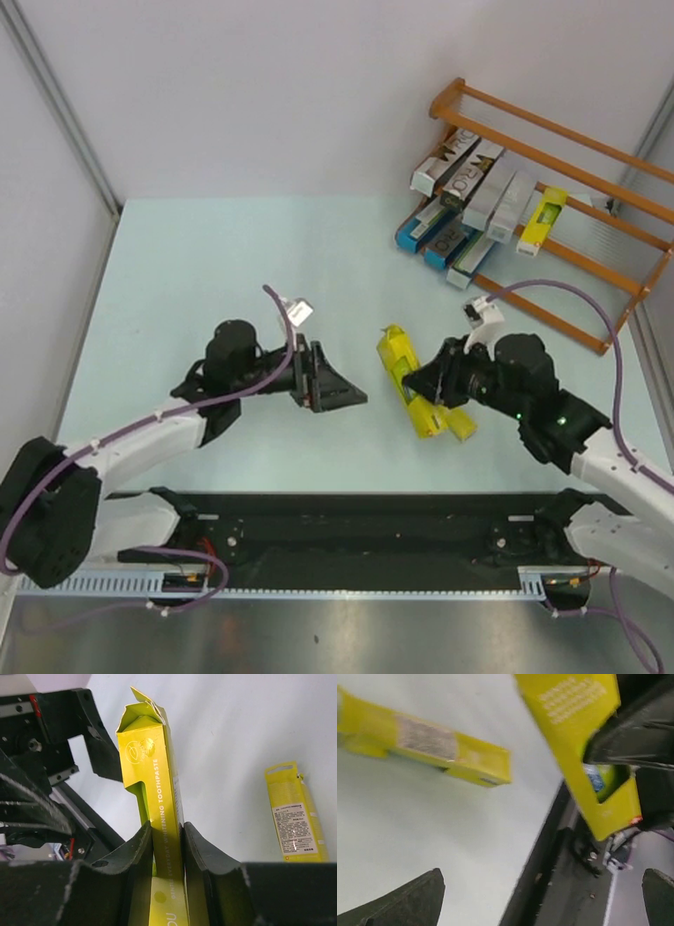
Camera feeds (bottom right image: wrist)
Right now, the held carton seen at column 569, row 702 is 74 millimetres from the gripper tips.
